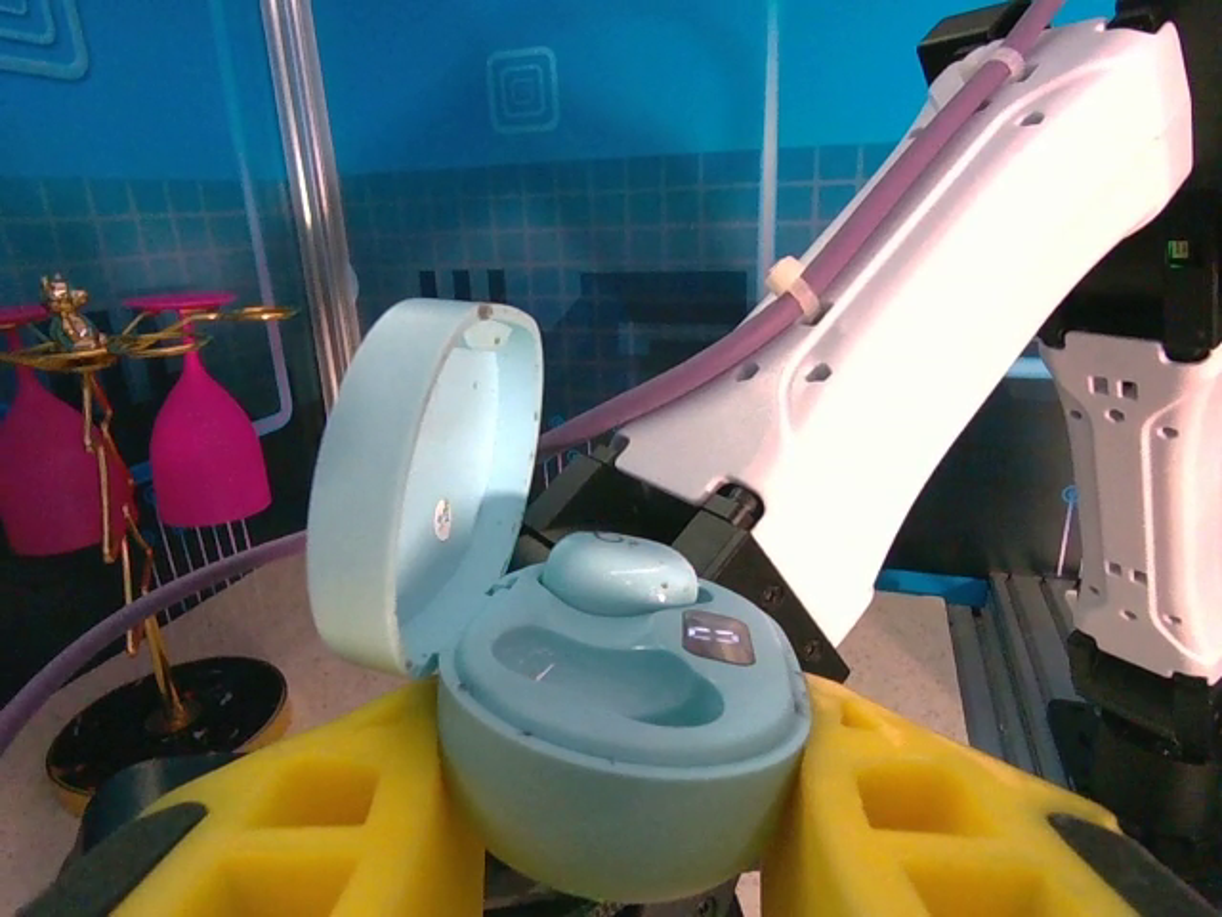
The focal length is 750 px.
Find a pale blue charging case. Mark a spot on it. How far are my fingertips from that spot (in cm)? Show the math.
Where the fingertips would meet: at (621, 730), depth: about 9.3 cm
Pale blue charging case: at (694, 734), depth: about 6.6 cm
Ahead = object depth - fingertip depth = 6.6 - 9.3 = -2.7 cm
Right of the fingertips: about 0.6 cm
Down from the fingertips: about -1.0 cm
Distance = sqrt(ahead^2 + right^2 + down^2) = sqrt((-2.7)^2 + 0.6^2 + (-1.0)^2) = 2.9 cm
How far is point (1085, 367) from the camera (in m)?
0.285
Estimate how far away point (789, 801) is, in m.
0.076
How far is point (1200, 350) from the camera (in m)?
0.248
